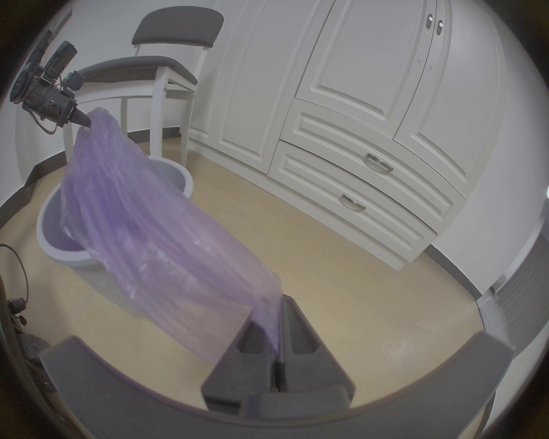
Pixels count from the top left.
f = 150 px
Prompt: From this vantage point, how far off is the surface at (190, 186)? Answer in centimetres.
Response: 17.6 cm

Prompt: What's the depth to the surface at (298, 129)? Answer in centimetres.
Response: 53.1 cm

Prompt: How far does the surface at (264, 113) lie from the point of view of this shot? Answer in centimetres.
Response: 56.5 cm

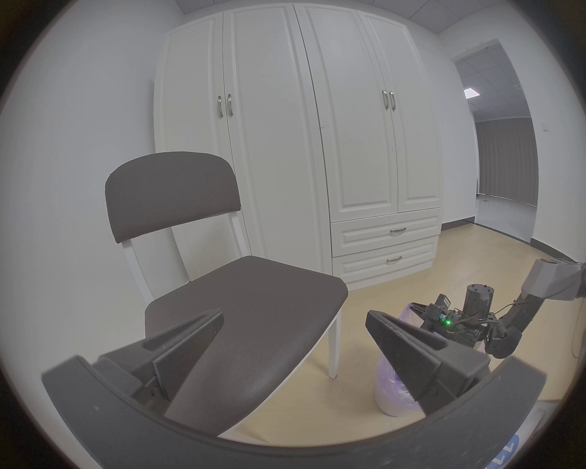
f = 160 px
Prompt: From this vantage point, how far off is the surface at (176, 302)? Answer in centimetres.
Response: 30.1 cm

Prompt: What's the depth to the surface at (386, 210)? Answer in centimetres.
Response: 75.0 cm

Prompt: How far does the surface at (153, 197) lie from the point of view of this shot? Answer in centimetres.
Response: 31.1 cm

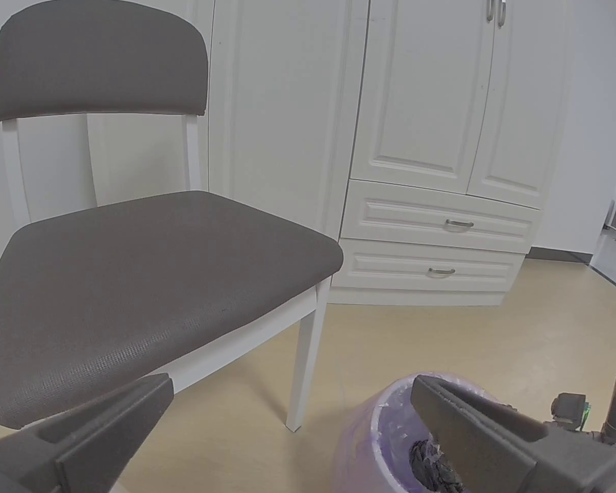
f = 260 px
Prompt: From this vantage point, how far off is the surface at (466, 325)? Answer in centimetres.
Response: 89.2 cm

Prompt: What's the depth to the surface at (51, 198)? Answer in centimetres.
Response: 67.5 cm

Prompt: How far does the surface at (138, 325) lie from the point of view of this shot? Answer in centimetres.
Response: 16.0 cm

